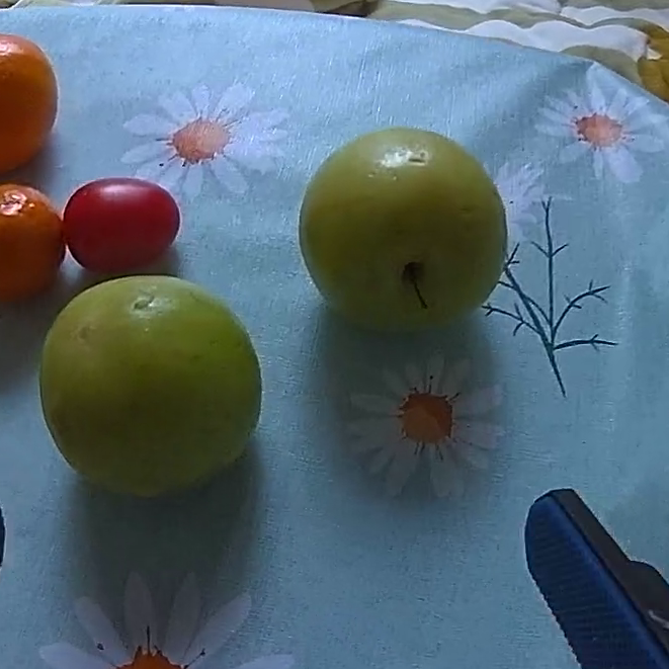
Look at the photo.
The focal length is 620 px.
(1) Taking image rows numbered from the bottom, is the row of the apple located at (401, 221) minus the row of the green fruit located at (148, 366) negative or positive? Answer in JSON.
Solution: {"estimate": "positive"}
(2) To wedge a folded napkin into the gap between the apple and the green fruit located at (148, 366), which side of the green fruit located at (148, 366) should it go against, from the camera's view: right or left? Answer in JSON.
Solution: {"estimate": "right"}
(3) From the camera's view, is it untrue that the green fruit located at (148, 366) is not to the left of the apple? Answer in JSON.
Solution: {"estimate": "yes"}
